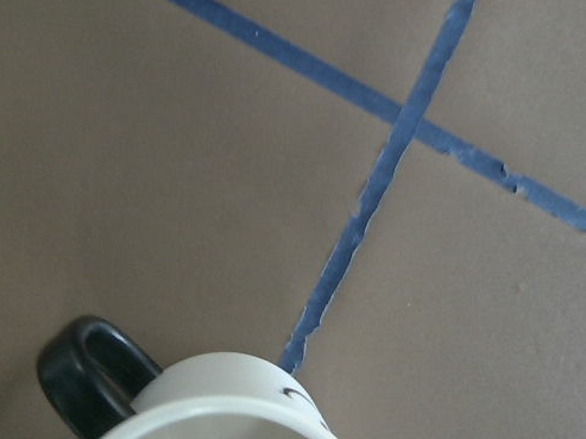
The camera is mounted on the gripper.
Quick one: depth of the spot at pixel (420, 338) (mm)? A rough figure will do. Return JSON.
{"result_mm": 244}

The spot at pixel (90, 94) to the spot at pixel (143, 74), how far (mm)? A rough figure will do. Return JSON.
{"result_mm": 23}

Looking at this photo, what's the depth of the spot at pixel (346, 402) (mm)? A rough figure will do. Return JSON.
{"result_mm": 241}

